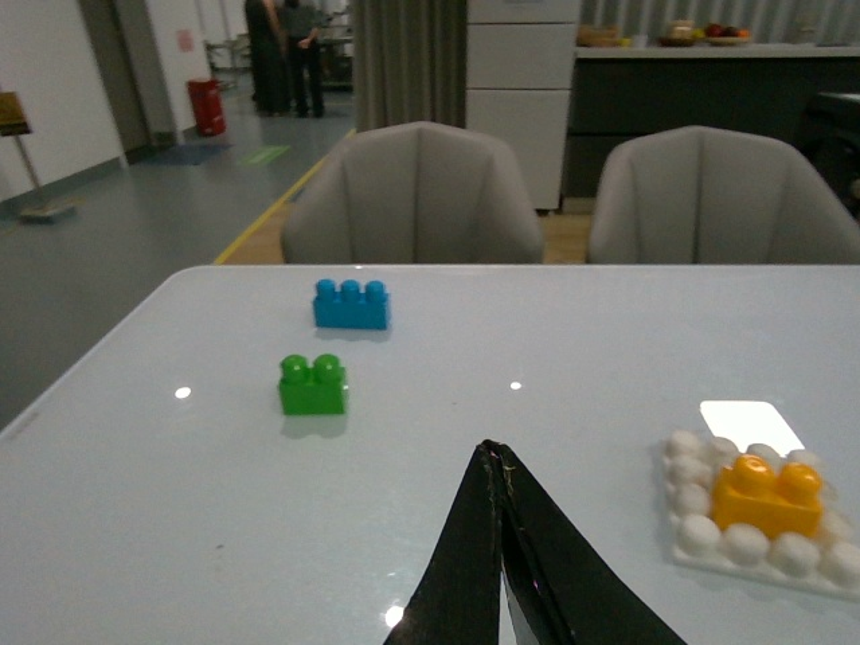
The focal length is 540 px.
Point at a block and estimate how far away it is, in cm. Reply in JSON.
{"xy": [347, 308], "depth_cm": 68.0}
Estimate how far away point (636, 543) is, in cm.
40.6
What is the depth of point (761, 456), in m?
0.446
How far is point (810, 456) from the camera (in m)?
0.443
